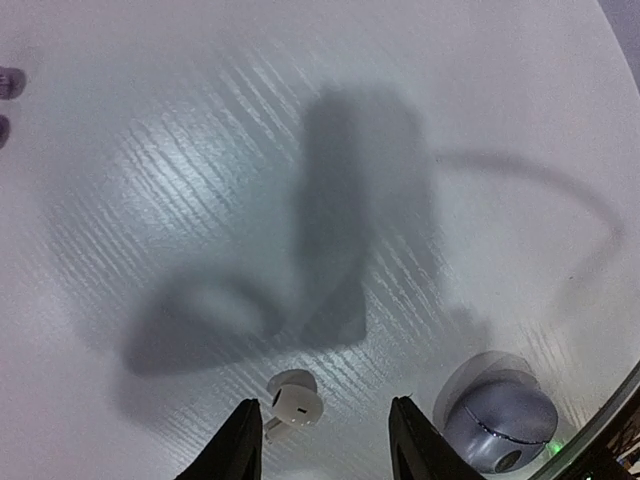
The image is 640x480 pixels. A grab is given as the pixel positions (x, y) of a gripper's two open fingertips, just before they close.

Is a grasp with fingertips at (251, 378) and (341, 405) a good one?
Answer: Yes

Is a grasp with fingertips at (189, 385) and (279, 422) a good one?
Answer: No

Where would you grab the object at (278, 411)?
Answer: [[294, 357], [295, 429]]

